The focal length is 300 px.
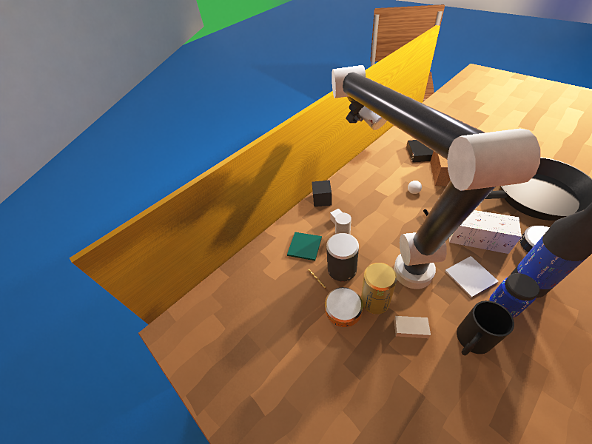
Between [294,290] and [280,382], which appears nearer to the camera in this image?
[280,382]

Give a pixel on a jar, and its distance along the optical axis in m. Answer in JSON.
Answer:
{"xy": [516, 293], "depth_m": 0.591}

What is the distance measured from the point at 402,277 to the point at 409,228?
0.183 meters

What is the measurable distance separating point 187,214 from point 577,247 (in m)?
0.906

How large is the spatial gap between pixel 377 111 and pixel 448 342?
504 millimetres

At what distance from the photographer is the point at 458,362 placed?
607 millimetres

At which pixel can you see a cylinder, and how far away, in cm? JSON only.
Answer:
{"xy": [342, 223], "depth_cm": 78.7}

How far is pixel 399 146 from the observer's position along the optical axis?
107.3 centimetres

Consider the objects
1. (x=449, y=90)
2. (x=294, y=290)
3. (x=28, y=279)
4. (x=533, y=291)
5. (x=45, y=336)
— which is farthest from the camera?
(x=28, y=279)

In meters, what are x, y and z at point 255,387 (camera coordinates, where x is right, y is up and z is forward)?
(-0.083, -0.340, 0.616)

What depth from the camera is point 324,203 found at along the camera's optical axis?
2.999 feet

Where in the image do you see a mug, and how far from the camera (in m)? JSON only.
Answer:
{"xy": [490, 321], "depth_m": 0.615}

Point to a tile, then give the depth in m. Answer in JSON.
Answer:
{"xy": [304, 246], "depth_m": 0.825}

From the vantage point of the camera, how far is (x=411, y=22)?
76.05 inches

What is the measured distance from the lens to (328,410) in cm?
57.6

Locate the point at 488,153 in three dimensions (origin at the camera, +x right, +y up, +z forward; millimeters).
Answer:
(228, 81, 357)

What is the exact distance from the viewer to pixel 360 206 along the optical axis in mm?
909

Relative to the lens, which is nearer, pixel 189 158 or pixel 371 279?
pixel 371 279

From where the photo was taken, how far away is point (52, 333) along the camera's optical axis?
161.8cm

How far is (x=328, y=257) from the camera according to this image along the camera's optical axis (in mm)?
702

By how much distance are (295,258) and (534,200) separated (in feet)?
2.284
